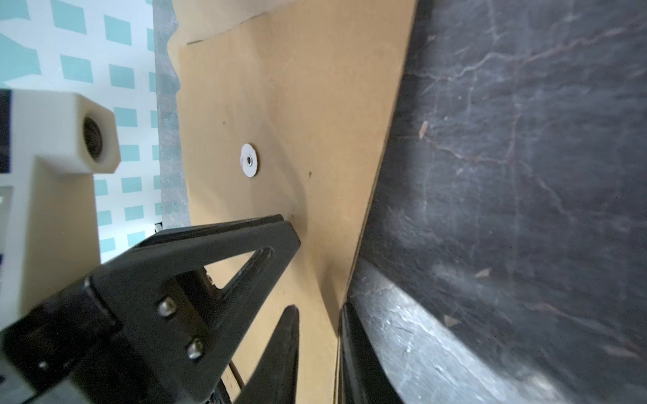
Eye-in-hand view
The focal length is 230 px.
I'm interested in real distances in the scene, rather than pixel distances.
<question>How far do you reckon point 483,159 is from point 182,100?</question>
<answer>28.0 cm</answer>
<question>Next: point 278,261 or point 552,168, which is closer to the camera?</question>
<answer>point 552,168</answer>
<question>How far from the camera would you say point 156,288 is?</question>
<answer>9.4 cm</answer>
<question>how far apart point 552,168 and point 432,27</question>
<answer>5.8 cm</answer>
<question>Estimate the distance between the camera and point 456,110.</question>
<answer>8.0 cm</answer>
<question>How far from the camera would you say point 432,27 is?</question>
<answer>8.0 cm</answer>
